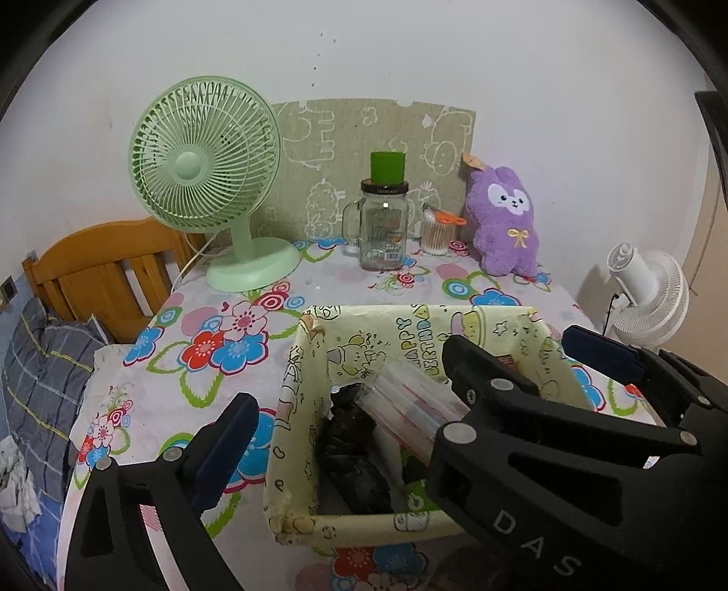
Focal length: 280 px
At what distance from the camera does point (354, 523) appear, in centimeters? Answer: 9.4 cm
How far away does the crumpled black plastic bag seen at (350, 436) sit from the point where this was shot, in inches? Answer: 6.9 in
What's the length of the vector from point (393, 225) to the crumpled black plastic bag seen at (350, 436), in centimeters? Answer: 31.1 cm
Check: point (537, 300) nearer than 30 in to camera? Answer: yes
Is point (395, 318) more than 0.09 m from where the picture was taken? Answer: yes
